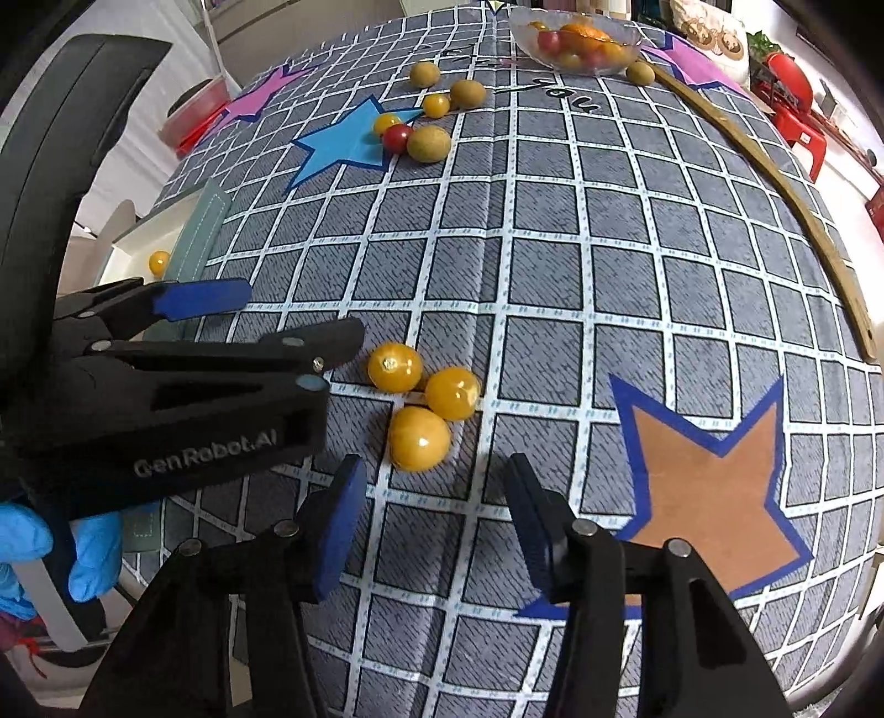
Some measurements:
After applying np.flipud to the image, which would appear lower, the blue star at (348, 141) or the yellow tomato at (452, 390)? Answer: the blue star
Suppose a cable pulls the blue star and the orange-yellow fruit at (394, 365) toward the lens at the same speed. Does the orange-yellow fruit at (394, 365) arrive first? Answer: yes
Leaving out the nearer of the blue star and the yellow tomato at (452, 390) to the camera, is the yellow tomato at (452, 390) the one left? Answer: no
